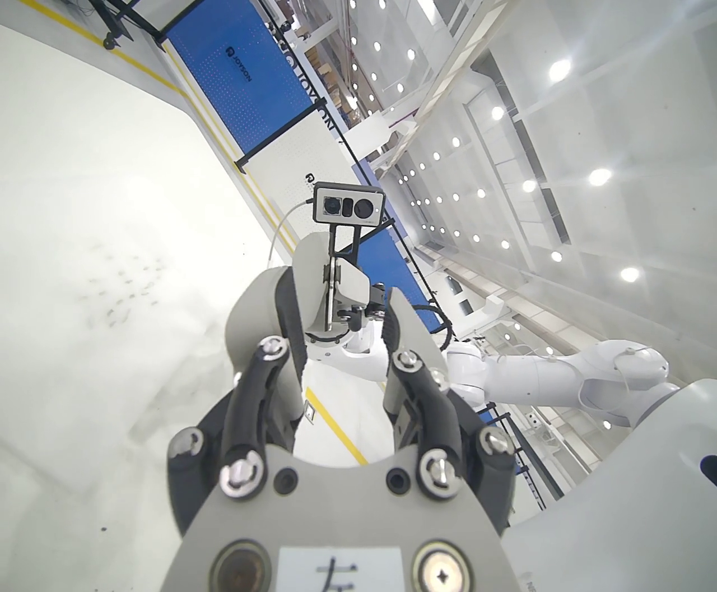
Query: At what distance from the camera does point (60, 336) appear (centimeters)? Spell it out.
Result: Eighteen centimetres
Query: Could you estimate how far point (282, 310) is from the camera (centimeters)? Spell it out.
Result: Ten centimetres
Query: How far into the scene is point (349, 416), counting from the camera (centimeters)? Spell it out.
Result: Two hundred twenty-nine centimetres
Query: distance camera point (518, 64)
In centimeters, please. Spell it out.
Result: Three hundred ninety-seven centimetres
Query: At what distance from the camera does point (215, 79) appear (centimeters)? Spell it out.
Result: Two hundred forty-nine centimetres
